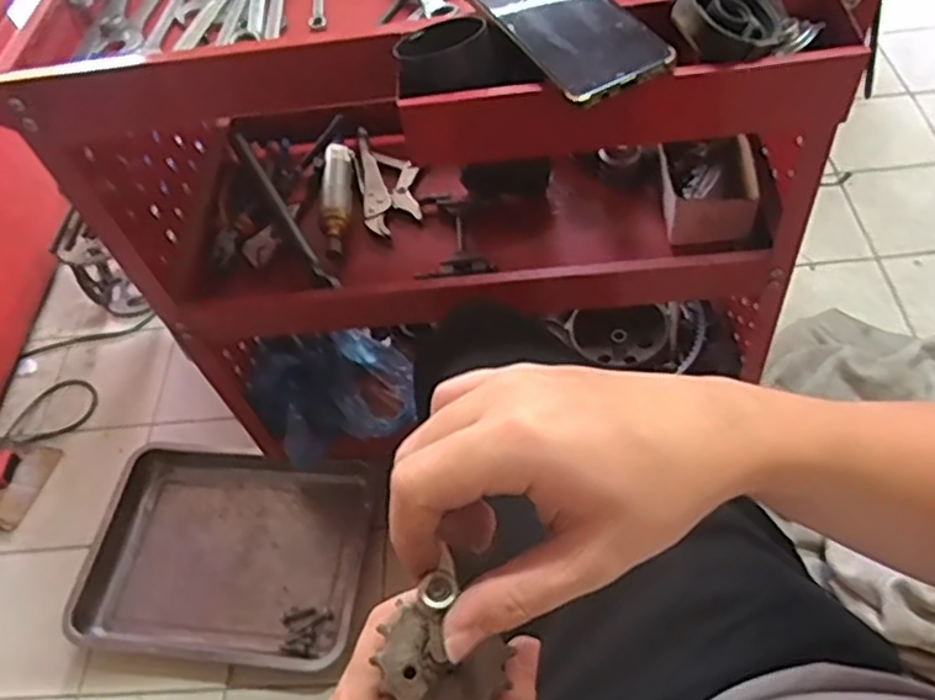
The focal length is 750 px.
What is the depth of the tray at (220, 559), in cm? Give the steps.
Edges: (93, 541), (362, 572)
Physical size ~ 38.5 cm
Size in the image = sqrt((362 - 93)**2 + (572 - 541)**2) = 271 px
Depth = focal length * physical size / size in the image = 750 * 38.5 / 271 = 106.5 cm
